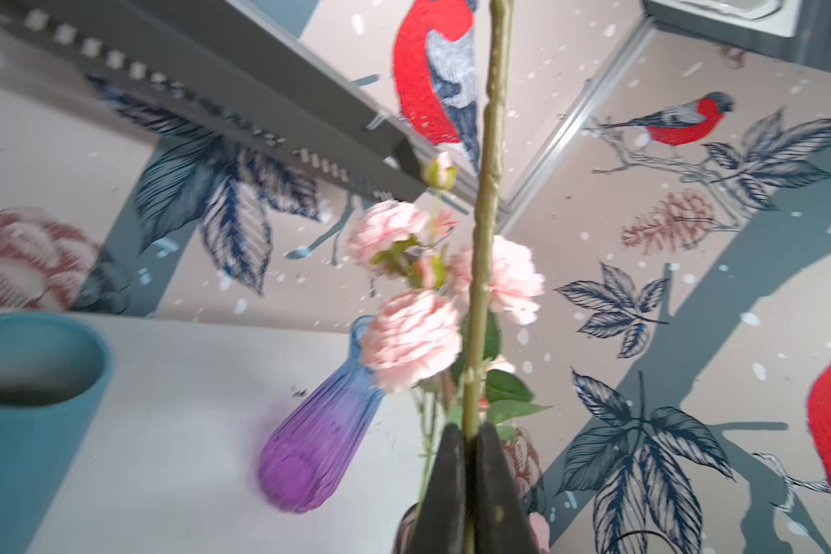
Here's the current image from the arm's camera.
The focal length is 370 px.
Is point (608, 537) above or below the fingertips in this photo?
Below.
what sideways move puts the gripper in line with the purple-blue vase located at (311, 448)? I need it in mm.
181 mm left.
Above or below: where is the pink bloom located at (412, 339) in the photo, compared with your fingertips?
Above.
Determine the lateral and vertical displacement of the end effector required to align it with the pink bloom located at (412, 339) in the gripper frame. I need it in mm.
33 mm left, 78 mm down.
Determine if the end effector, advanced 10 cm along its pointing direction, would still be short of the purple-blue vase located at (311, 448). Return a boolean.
True
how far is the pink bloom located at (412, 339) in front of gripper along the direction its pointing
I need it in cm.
About 12.2 cm.
